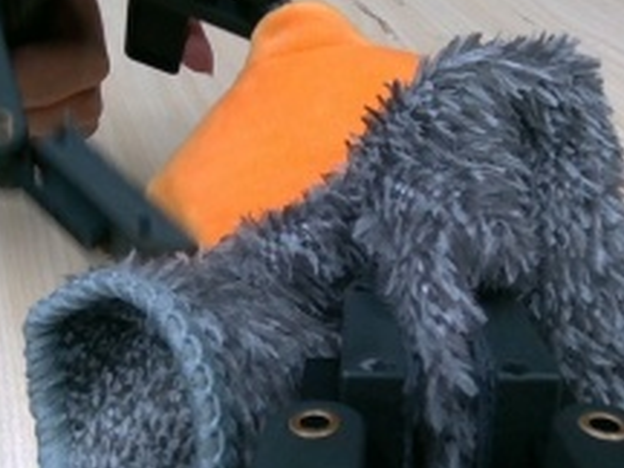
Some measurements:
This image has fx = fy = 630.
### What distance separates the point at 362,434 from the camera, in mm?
Maybe 65 mm.

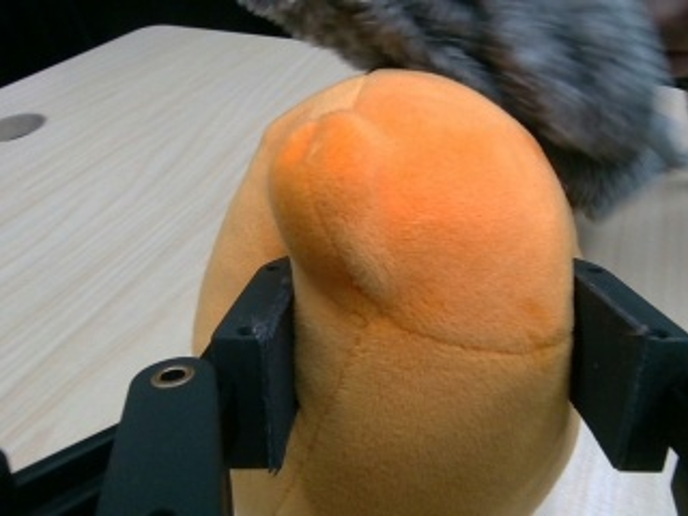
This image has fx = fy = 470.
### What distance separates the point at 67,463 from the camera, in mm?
Maybe 65 mm.

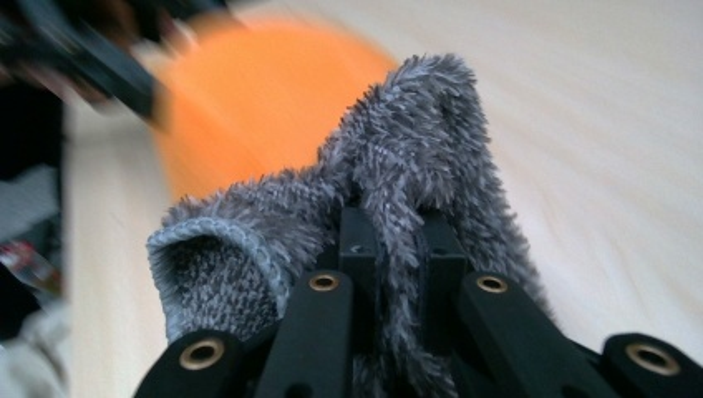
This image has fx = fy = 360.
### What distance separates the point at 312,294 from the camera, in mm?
Maybe 66 mm.

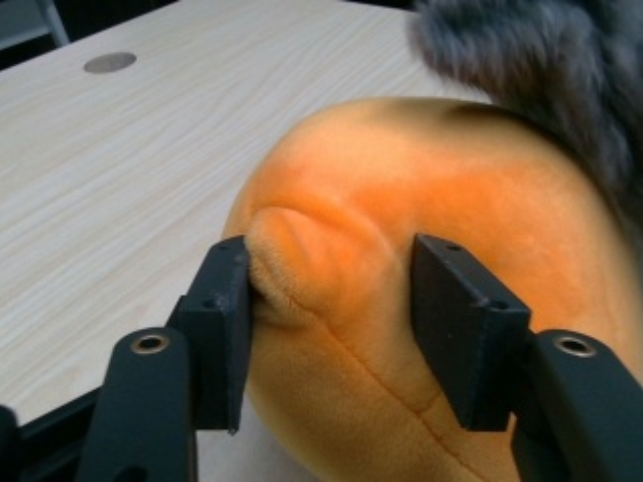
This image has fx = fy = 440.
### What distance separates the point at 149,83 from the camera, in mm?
Maybe 365 mm.

